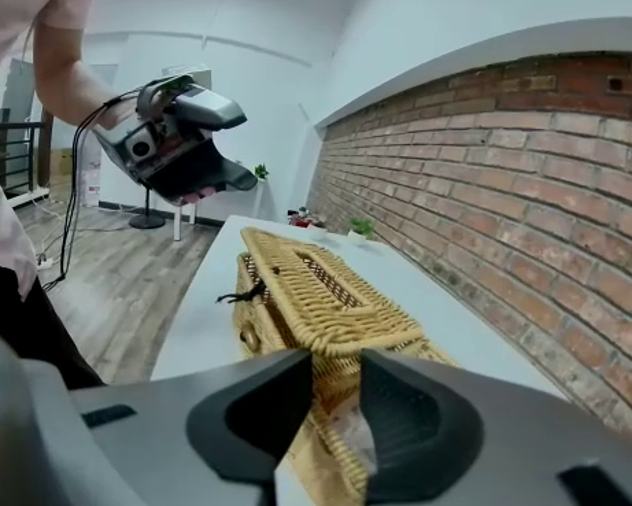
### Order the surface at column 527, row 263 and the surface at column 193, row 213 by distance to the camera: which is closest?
The surface at column 527, row 263

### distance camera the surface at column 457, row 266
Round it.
0.48 meters

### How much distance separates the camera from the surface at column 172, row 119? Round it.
0.17 meters

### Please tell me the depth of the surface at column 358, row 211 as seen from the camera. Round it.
1.08 meters

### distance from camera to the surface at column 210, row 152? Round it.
0.21 meters

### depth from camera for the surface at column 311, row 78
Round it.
1.86 meters

